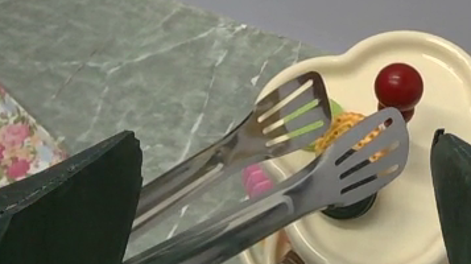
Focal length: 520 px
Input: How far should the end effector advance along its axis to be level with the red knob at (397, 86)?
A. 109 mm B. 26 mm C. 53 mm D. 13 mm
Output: A
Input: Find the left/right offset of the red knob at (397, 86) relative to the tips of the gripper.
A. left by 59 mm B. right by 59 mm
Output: B
